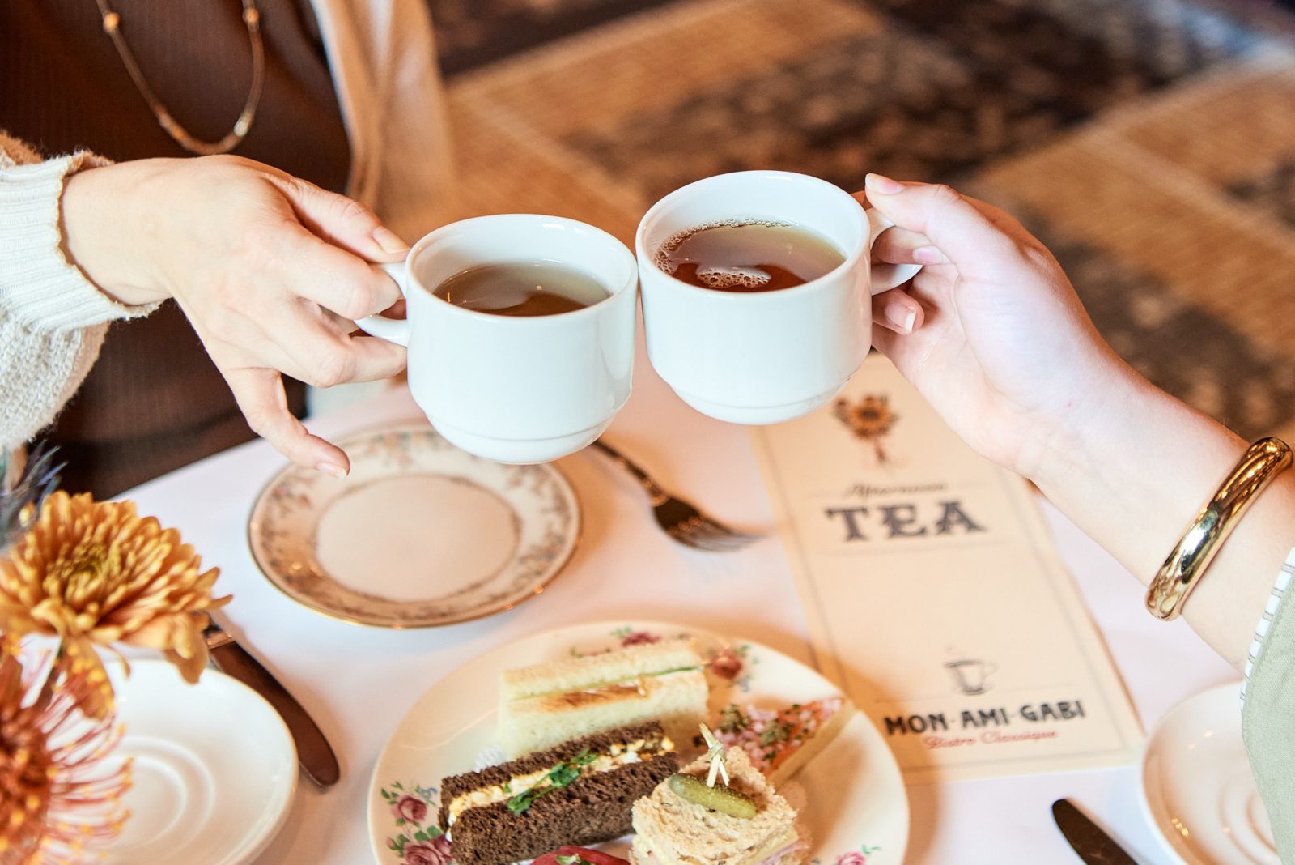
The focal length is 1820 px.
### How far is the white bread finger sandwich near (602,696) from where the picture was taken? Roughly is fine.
72cm

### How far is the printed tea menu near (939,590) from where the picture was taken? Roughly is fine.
82cm

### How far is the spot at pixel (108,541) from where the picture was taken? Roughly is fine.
56cm

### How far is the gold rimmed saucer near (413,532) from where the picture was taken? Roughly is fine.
84cm

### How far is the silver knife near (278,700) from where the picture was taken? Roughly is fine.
74cm

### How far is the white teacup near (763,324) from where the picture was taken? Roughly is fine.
62cm

